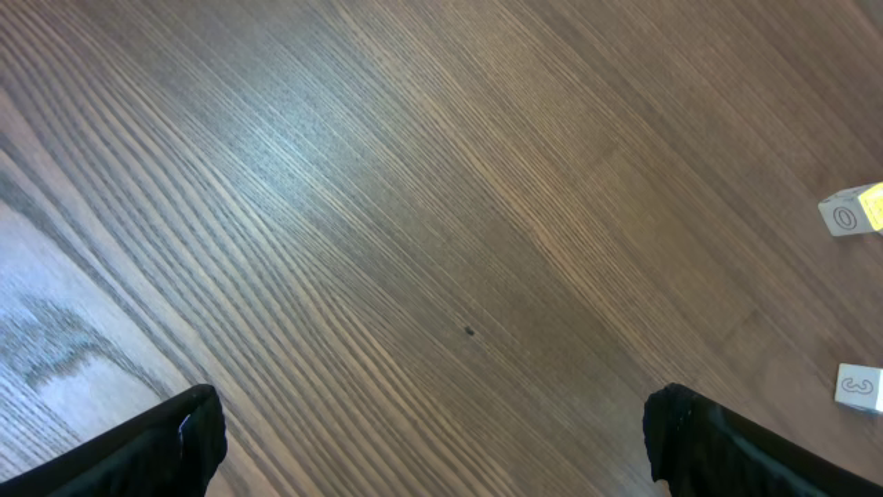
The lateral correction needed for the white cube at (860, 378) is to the right.
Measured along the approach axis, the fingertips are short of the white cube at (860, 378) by 18.7 cm.
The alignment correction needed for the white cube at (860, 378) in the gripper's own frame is 31.4 cm right and 16.1 cm down.
